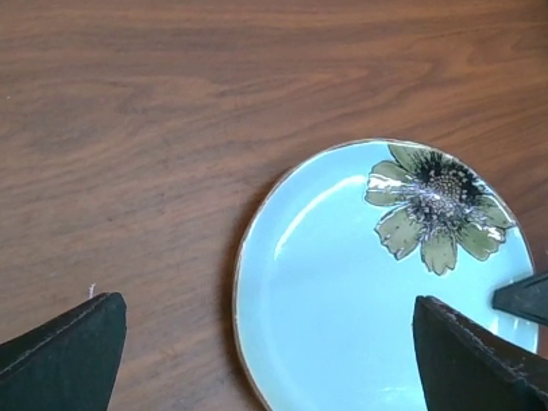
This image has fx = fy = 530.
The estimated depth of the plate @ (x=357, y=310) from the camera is 0.321 m.
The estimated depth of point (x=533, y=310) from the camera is 0.318 m.
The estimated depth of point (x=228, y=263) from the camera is 0.308 m.
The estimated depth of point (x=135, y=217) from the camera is 0.293 m.
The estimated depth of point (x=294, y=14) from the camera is 0.354 m.
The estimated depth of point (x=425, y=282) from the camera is 0.337 m.
